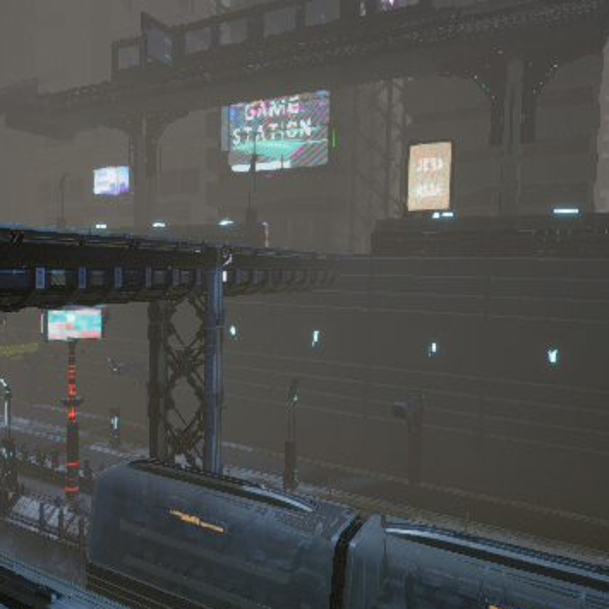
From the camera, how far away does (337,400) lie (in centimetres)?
3195

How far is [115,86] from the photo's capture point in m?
37.8

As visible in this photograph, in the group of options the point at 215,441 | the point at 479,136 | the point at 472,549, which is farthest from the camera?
the point at 479,136

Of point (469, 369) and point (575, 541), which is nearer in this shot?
point (575, 541)

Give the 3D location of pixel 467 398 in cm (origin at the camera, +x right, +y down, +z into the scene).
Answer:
(809, 478, 2909)

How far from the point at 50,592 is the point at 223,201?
39958 mm

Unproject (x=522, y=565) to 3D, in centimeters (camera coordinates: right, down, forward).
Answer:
(459, 560, 1245)

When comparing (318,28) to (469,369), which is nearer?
(469,369)

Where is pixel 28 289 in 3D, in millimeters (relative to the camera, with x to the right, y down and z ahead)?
(-6709, -379, 12598)

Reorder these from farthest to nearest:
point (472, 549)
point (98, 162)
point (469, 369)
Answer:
point (98, 162) > point (469, 369) > point (472, 549)

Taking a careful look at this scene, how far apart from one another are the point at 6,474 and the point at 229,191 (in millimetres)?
28686

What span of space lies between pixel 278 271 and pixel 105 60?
45.9 m

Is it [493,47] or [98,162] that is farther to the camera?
[98,162]

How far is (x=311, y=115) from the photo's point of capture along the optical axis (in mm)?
42872

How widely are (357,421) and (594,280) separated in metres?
13.6

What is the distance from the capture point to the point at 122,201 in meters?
57.0

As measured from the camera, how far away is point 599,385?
27.0 metres

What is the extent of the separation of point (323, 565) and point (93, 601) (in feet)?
24.6

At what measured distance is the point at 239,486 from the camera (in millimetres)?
15386

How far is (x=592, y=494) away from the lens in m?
27.3

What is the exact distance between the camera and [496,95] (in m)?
31.4

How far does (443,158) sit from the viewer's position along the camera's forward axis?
40744mm

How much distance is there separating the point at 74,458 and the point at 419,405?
1730 cm
